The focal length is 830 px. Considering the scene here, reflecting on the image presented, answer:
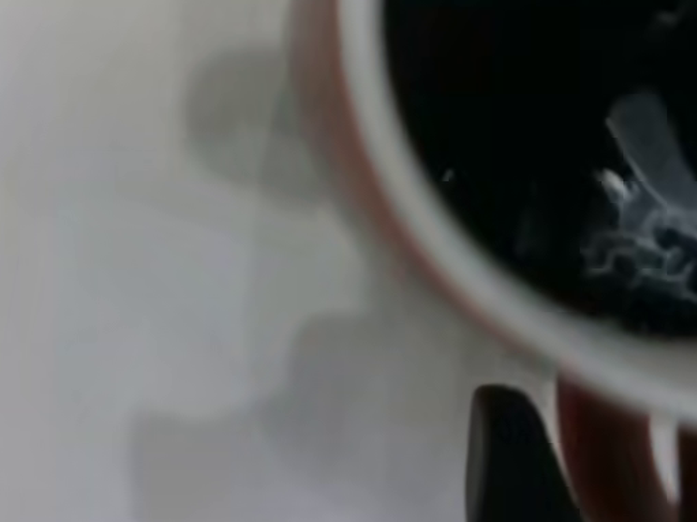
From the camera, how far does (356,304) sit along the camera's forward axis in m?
0.174

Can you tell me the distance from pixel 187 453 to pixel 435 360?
5.7 cm

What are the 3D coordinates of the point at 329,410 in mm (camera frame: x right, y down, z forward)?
(-4, 32, 178)

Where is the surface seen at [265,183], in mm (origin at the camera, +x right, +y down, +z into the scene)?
(-17, -16, 170)

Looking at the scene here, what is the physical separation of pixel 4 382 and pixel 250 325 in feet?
0.176

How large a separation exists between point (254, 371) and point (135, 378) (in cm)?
2.5

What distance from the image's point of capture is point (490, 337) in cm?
17.7

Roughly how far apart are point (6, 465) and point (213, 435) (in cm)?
4.5

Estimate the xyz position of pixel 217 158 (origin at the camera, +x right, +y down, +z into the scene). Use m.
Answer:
(-0.027, -0.021, 0.169)

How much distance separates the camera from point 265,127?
168 millimetres

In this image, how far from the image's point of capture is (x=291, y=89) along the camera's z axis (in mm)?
168

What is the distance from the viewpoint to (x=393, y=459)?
7.07 inches

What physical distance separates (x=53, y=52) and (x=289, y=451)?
95mm

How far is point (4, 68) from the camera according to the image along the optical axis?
0.167 meters

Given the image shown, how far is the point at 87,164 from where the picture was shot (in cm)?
16.9

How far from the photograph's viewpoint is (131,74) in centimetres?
16.6

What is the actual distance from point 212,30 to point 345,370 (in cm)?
7.4

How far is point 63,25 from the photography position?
165 mm
